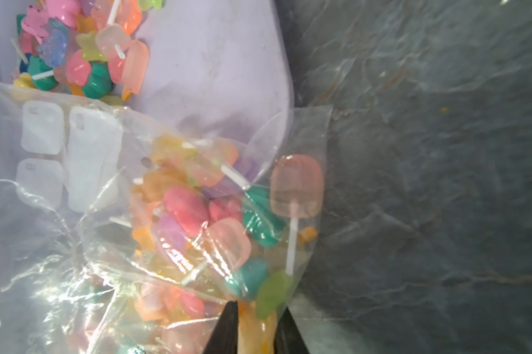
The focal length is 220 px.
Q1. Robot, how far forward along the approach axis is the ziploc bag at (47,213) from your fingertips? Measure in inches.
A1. about 1.6 inches

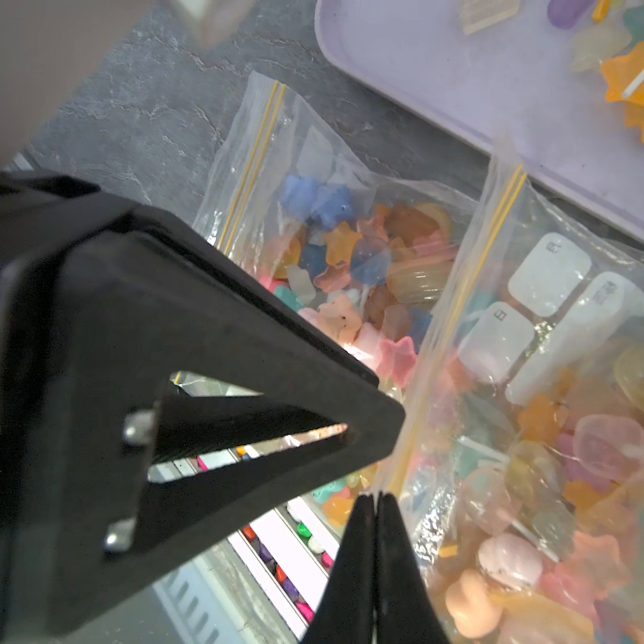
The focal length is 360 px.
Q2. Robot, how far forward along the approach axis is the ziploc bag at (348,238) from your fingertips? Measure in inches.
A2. about 4.4 inches

